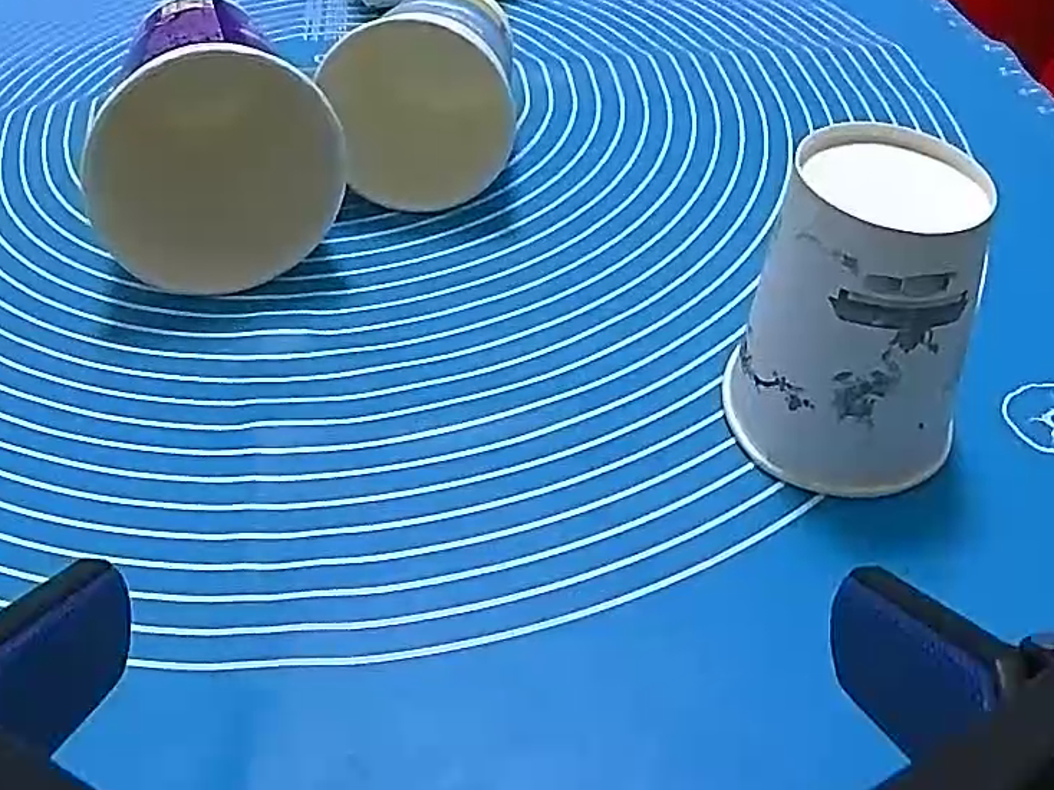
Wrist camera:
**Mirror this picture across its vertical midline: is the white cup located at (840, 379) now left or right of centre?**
left

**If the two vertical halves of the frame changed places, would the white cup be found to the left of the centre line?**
yes

